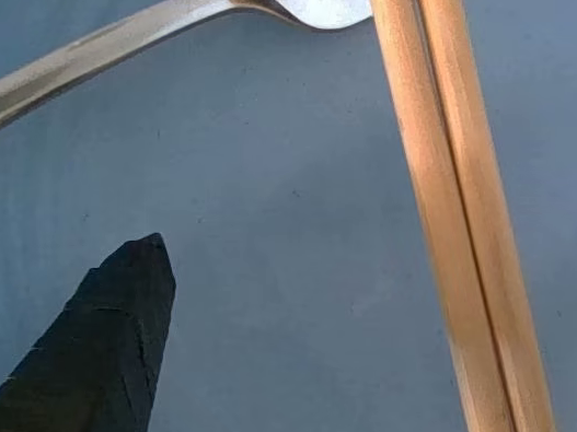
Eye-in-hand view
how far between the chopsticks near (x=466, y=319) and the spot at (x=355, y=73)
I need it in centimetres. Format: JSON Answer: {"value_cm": 5.7}
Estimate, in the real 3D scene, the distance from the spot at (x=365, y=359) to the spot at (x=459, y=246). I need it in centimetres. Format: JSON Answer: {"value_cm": 3.9}
